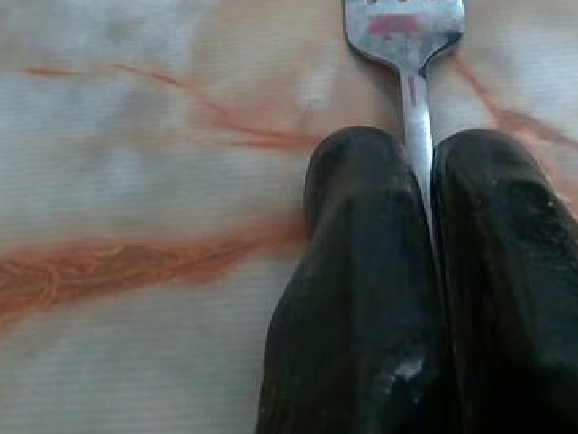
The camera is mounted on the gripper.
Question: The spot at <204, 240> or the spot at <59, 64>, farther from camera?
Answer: the spot at <59, 64>

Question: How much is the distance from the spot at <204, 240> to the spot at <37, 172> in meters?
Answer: 0.035 m

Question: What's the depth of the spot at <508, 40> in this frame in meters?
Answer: 0.115 m

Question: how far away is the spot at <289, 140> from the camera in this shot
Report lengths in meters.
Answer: 0.111 m

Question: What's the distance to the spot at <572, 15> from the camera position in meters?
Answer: 0.116 m

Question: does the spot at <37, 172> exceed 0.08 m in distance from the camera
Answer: yes

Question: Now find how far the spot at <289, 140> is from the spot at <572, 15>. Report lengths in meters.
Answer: 0.060 m

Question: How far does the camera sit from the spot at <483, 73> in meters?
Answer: 0.112 m

